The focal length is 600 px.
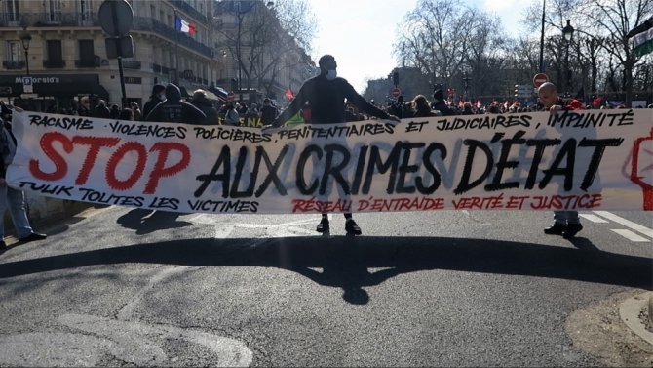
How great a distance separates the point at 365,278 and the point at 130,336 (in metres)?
2.14

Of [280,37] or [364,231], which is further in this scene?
[280,37]

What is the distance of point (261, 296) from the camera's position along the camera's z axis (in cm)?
490

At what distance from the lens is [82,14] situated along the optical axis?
47156 millimetres

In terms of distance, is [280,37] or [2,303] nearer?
[2,303]

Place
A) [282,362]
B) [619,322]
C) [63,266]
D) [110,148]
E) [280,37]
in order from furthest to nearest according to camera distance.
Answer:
[280,37], [110,148], [63,266], [619,322], [282,362]

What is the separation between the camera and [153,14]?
51.1 metres

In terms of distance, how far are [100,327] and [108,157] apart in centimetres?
344

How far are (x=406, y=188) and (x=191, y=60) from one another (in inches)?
2280

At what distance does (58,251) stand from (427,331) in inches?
176

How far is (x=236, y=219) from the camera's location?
8414mm

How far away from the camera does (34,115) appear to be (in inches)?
287

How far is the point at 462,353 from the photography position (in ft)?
12.2

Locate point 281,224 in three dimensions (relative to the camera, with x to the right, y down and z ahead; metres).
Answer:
(-0.60, 0.54, 7.97)

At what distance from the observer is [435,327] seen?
4176 mm

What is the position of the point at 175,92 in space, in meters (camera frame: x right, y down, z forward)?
(-2.38, -1.45, 9.46)

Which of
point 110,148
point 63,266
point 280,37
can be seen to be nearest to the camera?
point 63,266

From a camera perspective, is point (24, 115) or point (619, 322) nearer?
point (619, 322)

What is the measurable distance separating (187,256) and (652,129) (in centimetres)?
525

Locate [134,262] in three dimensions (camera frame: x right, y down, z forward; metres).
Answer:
(-1.94, 0.79, 6.05)

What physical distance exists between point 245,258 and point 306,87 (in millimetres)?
2292

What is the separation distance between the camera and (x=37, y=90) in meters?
44.1

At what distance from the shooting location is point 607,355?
3.73 m
